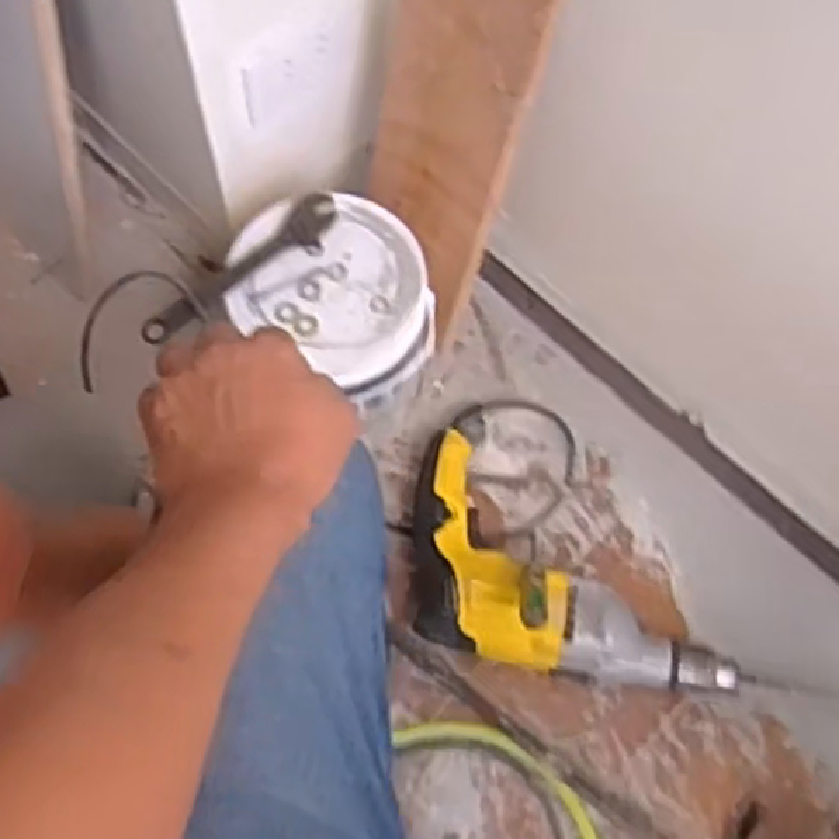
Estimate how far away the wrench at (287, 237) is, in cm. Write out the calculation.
Edges: (151, 345), (335, 199)
Actual span across the view ~ 20.2 cm
Span in pixels = sqrt((335 - 151)**2 + (345 - 199)**2) = 235 px
Focal length ~ 1080 px
Depth = focal length * actual span / span in pixels = 1080 * 20.2 / 235 = 92.8 cm
